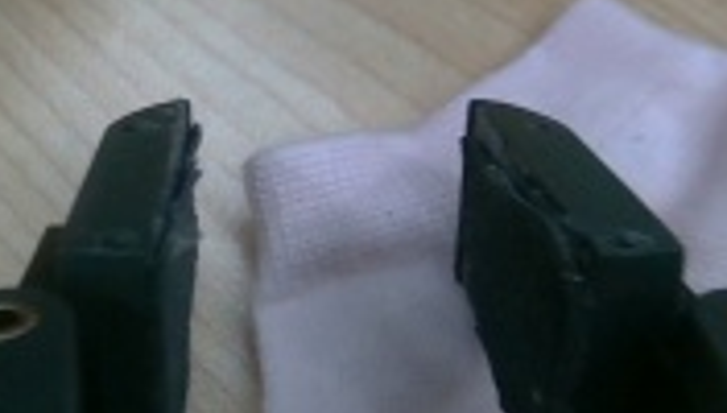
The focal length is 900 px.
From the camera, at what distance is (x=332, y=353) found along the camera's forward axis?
10.2 cm

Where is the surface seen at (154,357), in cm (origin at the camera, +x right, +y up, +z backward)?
(-1.7, -1.2, -7.2)

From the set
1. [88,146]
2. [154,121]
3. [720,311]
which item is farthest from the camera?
[88,146]

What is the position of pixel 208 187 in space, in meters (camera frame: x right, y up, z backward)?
(-0.021, 0.003, -0.119)

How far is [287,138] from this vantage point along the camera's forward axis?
0.423 feet

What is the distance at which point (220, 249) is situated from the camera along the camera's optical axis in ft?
0.353

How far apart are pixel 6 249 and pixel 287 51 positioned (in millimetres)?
50

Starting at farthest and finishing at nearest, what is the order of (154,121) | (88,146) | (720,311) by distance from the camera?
(88,146)
(154,121)
(720,311)

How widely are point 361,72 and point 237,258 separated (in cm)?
4.0

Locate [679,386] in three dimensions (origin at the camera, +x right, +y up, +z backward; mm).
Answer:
(24, -14, -74)

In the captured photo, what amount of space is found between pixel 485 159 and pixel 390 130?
40 millimetres

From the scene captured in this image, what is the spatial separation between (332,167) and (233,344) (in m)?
0.024

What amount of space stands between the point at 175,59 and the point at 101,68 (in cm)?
1.1

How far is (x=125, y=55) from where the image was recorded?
0.428 ft

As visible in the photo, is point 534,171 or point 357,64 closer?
point 534,171

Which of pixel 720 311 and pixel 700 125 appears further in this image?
pixel 700 125

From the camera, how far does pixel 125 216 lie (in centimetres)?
7.4

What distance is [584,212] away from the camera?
0.255 ft

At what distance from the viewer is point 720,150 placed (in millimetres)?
135

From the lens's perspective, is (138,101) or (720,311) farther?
(138,101)

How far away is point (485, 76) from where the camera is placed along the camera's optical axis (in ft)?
0.446

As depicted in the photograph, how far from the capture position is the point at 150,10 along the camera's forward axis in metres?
0.134
